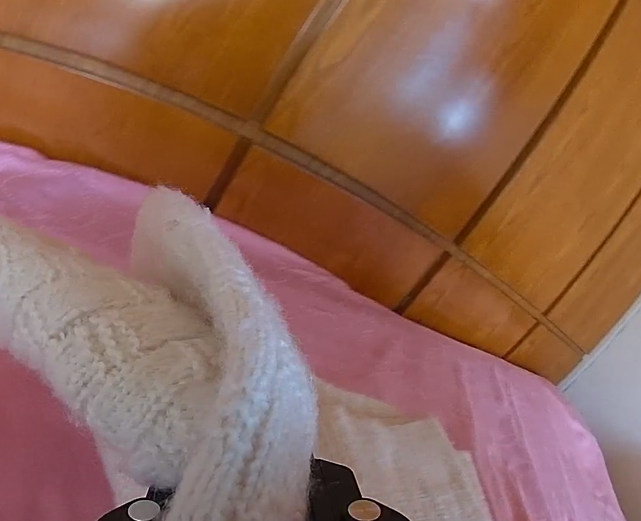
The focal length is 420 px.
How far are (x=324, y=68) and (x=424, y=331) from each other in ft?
1.383

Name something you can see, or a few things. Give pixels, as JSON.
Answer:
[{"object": "cream knitted garment", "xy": [200, 378]}]

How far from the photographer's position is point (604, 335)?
3.293 ft

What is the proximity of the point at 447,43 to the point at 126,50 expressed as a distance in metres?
0.398

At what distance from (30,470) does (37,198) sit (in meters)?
0.276

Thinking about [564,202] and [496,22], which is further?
[564,202]

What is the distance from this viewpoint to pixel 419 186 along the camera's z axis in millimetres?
591

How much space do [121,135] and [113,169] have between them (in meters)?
0.046

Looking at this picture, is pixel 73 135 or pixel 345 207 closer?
pixel 73 135

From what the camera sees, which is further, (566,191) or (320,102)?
(566,191)

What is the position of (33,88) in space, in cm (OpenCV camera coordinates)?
(-32.9, -22.8, 38.3)

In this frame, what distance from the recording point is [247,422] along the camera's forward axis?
8.5 cm

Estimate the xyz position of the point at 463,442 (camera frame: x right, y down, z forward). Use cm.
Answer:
(19.1, 22.2, 47.3)

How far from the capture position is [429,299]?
71.0cm

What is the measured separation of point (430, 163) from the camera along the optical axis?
0.577 meters

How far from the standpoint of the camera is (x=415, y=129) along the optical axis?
0.545m

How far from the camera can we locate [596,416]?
0.962 m

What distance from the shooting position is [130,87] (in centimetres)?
42.8
